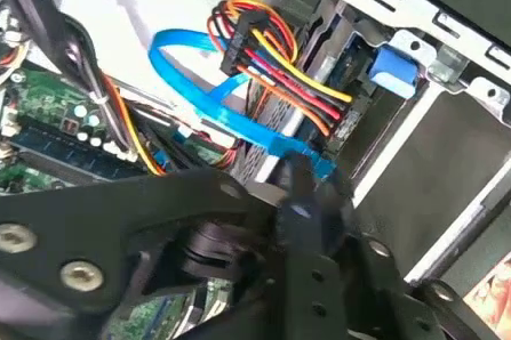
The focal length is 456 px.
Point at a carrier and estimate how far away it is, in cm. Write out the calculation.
Pixel: (390, 68)
Endpoints: (373, 60), (417, 82)
Apparent size = √((417 - 373)² + (82 - 60)²) = 49 px
Physical size ≈ 1.8 cm
Distance = focal length × physical size / apparent size = 456 × 1.8 / 49 = 16.8 cm
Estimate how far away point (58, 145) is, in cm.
30.3
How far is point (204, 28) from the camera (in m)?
0.298
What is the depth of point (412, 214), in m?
0.248
